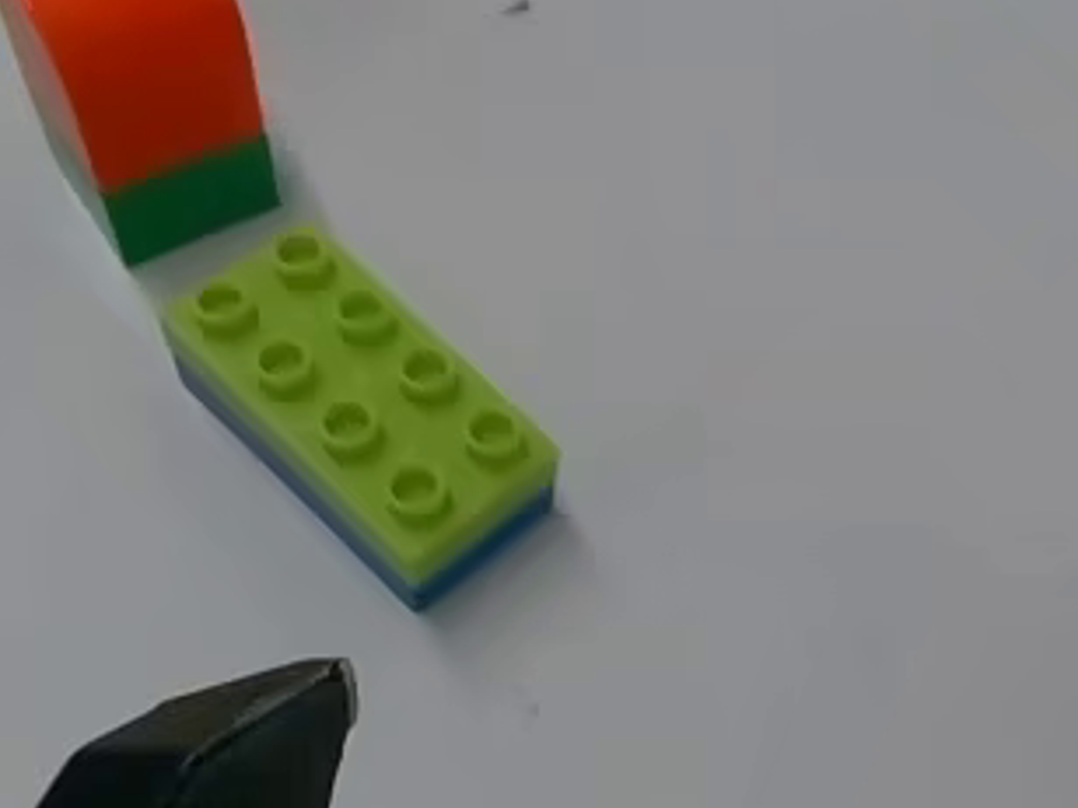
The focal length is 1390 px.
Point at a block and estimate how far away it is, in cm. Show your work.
Pixel: (400, 445)
Endpoints: (226, 273), (500, 543)
Apparent size = sqrt((500 - 226)^2 + (543 - 273)^2) = 385 px
True size: about 6.3 cm
Distance from the camera = focal length * true size / apparent size = 1390 * 6.3 / 385 = 22.7 cm
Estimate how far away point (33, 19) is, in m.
0.211
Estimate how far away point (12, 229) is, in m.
0.252
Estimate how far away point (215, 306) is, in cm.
22.7
